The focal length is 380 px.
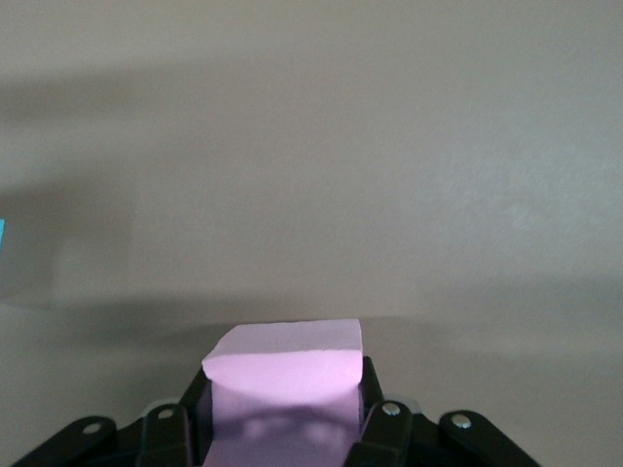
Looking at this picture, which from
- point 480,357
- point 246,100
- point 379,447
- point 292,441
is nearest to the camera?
point 379,447

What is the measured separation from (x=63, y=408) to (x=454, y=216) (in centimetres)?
29.6

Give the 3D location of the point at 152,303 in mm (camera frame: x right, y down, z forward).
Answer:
(-111, 47, 257)

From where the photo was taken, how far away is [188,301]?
0.255 metres

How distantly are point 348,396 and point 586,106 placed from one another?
9.46 inches

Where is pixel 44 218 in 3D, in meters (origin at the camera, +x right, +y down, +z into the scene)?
(-0.193, -0.012, 0.267)

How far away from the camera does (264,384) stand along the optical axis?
0.134 m

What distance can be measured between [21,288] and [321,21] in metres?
0.282

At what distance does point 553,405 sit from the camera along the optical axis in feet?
0.766

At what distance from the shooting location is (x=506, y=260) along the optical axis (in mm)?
239

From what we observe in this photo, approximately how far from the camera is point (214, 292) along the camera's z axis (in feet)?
0.834

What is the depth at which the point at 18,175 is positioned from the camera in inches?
10.63

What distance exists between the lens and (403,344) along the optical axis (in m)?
0.242

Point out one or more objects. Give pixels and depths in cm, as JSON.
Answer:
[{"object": "pink block", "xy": [285, 376], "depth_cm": 13.3}]

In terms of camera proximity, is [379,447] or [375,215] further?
[375,215]

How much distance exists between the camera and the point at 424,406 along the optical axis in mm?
240

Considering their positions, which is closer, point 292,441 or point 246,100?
point 292,441

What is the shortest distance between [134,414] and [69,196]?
0.160 metres
